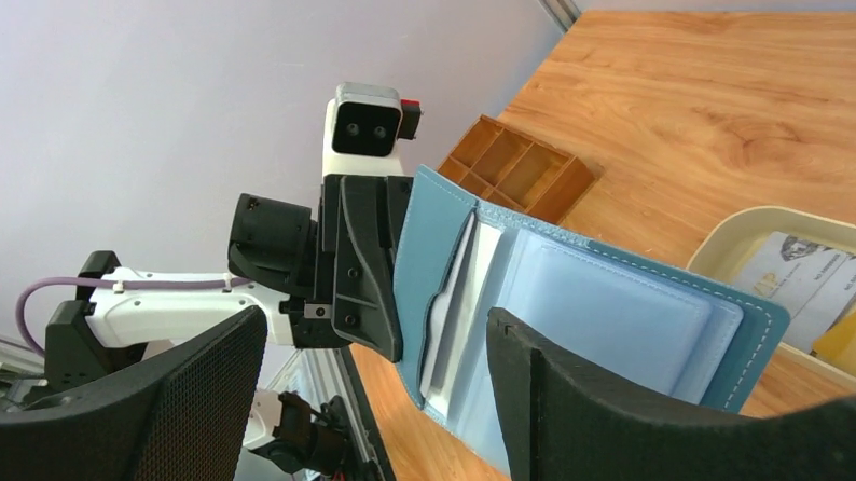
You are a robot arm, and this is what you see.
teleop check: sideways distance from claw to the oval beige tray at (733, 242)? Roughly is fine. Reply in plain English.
I need to move sideways to line up with the oval beige tray at (733, 242), and the move is 30 centimeters to the right.
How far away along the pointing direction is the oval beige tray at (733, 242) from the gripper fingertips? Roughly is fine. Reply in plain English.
Depth-wise, along the approach, the oval beige tray at (733, 242) lies in front of the fingers by 19 centimeters.
